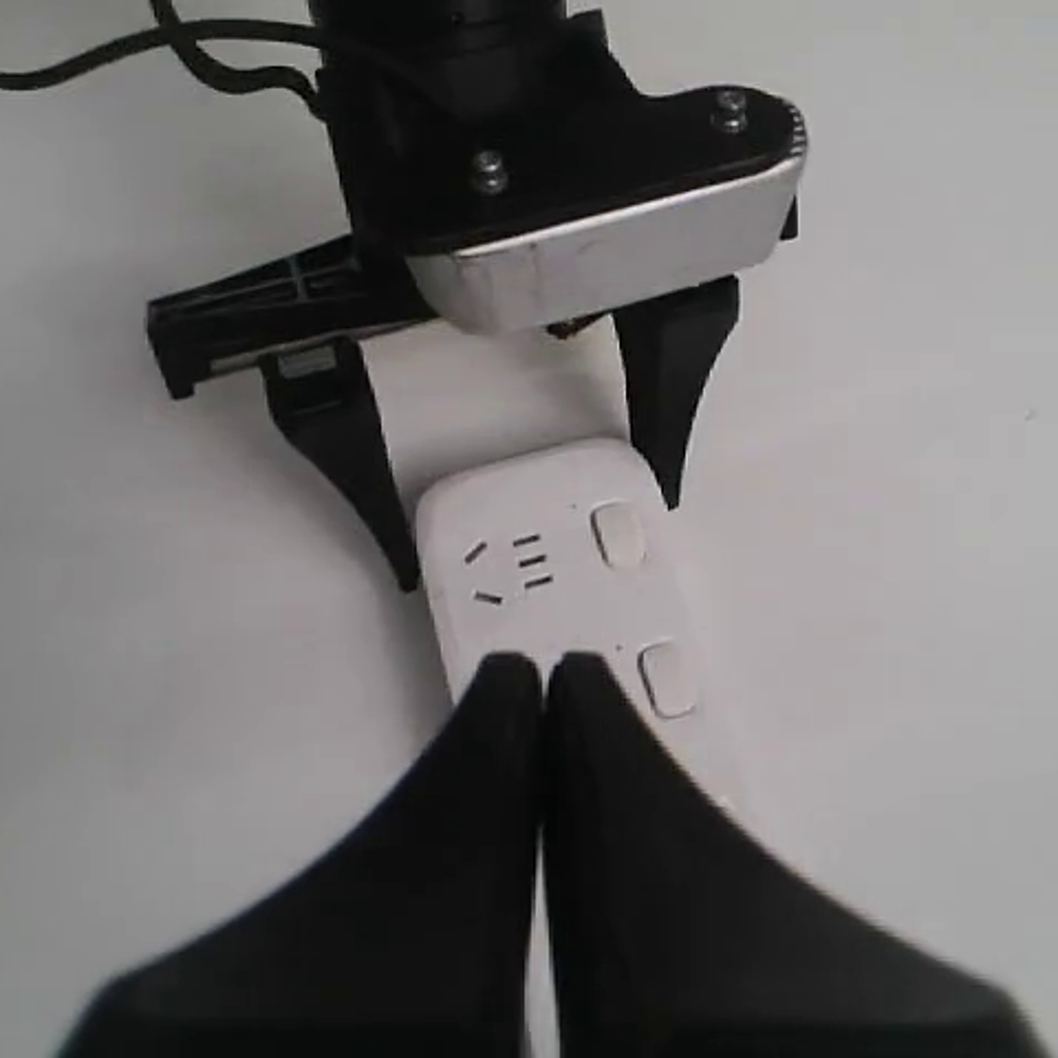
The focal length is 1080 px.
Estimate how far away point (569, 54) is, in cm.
23.1
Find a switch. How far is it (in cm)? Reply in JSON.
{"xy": [616, 523], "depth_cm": 30.4}
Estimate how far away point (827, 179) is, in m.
0.391
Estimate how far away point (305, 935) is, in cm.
6.4
